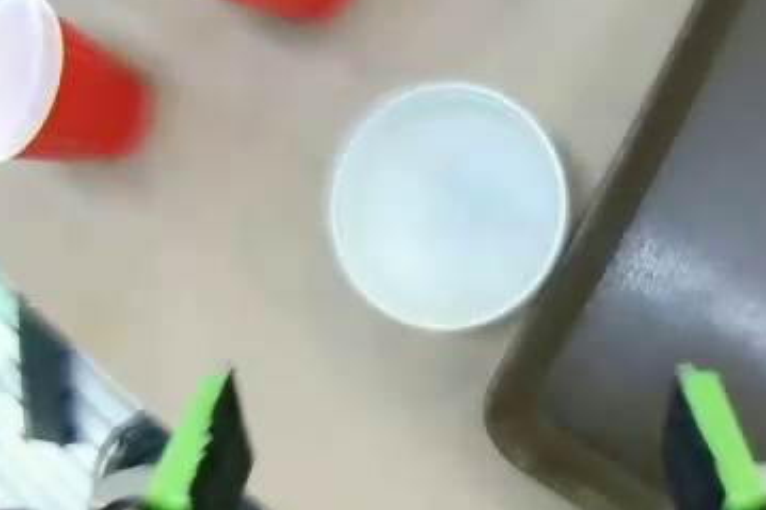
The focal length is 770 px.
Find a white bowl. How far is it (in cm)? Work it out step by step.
Location: (447, 180)
Endpoints: (449, 84), (449, 329)
Apparent span = 329 - 84 = 245 px
Actual span ~ 12.0 cm
Distance from the camera = focal length * actual span / apparent span = 770 * 12.0 / 245 = 37.7 cm
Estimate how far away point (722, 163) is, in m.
0.36
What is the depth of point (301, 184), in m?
0.43
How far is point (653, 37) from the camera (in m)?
0.38
